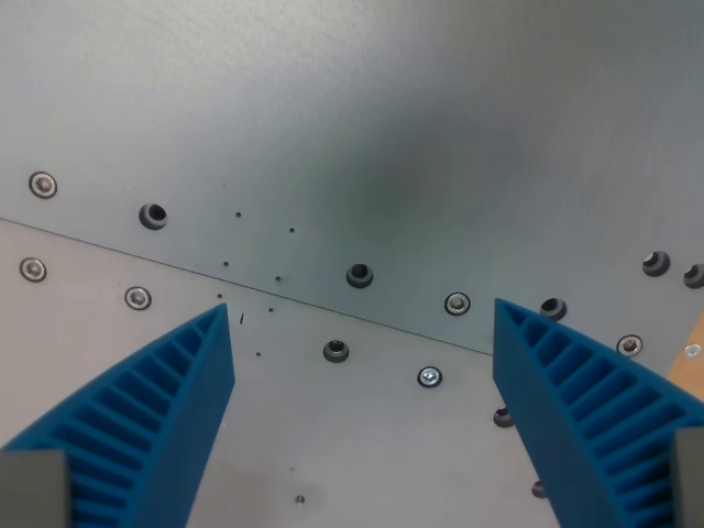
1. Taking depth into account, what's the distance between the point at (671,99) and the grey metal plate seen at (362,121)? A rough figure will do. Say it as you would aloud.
one hundred eighty-six millimetres
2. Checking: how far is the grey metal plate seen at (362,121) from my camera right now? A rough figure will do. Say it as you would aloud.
four hundred eleven millimetres
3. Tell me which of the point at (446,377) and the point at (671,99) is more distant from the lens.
the point at (446,377)
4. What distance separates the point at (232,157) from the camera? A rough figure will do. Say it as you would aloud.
four hundred twenty-one millimetres
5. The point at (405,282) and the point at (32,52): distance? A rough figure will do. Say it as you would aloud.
two hundred seventy millimetres
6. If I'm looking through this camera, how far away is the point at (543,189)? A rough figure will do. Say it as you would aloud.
four hundred twenty-six millimetres
